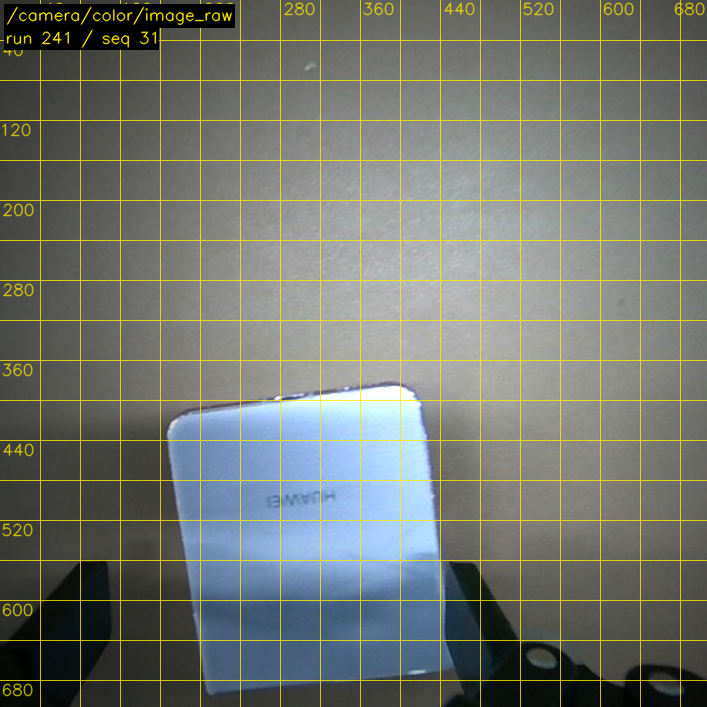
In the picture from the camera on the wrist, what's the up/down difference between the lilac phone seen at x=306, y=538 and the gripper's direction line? up 1.1 cm
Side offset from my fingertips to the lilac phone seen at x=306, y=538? right 0.8 cm
